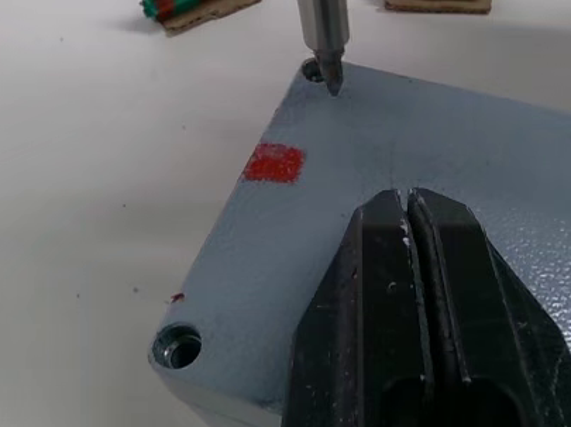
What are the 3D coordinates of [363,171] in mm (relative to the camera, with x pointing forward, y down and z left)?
(106, -8, -15)

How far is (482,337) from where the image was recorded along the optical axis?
6.0cm

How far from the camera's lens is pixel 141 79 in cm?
20.7

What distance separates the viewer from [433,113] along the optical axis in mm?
113

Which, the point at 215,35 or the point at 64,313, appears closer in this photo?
the point at 64,313

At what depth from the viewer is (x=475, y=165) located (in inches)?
4.13

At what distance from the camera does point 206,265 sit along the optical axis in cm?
10.0

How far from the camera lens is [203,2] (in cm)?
21.9

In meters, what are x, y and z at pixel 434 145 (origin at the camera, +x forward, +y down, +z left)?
(0.108, -0.014, -0.030)

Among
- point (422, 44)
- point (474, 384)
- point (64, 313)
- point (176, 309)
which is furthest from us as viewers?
point (422, 44)

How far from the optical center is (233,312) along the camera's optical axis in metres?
0.094

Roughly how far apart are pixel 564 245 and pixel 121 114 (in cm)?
15.4

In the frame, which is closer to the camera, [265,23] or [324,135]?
[324,135]

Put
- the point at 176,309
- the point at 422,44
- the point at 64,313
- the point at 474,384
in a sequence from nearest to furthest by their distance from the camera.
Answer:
the point at 474,384 → the point at 176,309 → the point at 64,313 → the point at 422,44

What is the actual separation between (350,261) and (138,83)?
0.149 metres

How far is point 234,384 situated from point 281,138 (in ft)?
0.158

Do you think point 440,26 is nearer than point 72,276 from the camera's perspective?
No

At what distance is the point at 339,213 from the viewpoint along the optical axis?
10.2 cm

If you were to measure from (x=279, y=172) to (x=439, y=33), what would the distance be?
13.1 cm

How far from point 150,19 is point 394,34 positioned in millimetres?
99

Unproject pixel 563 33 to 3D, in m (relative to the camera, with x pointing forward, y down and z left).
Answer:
(0.201, -0.071, -0.109)

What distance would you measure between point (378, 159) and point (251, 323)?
4.0cm

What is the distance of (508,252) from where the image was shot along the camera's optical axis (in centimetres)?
9.5
